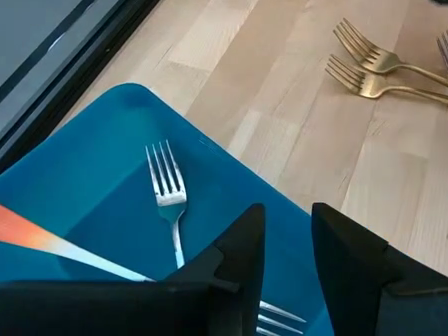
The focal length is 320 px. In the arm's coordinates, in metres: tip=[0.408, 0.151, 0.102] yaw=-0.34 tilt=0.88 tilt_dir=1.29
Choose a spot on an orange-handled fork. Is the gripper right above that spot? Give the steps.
Orange-handled fork: pixel (24, 237)
Where the gripper would land: (286, 276)
Offset right in the image ≈ -0.138 m
Offset up in the image ≈ 0.012 m
Image right, in the arm's axes = (cos(yaw), sin(yaw)) = (cos(-0.34), sin(-0.34)) = (0.943, -0.333)
Image up, in the arm's axes = (-sin(yaw), cos(yaw)) = (0.333, 0.943)
Move = offset right * image right + offset up * image up = -0.138 * (0.943, -0.333) + 0.012 * (0.333, 0.943) = (-0.126, 0.057) m
Target = tip + move = (0.408, 0.151) + (-0.126, 0.057) = (0.282, 0.208) m
Length of the move = sqrt((-0.126)^2 + 0.057^2) = 0.138 m
Lined up (within 0.02 m)? 0.138 >= 0.02, so no
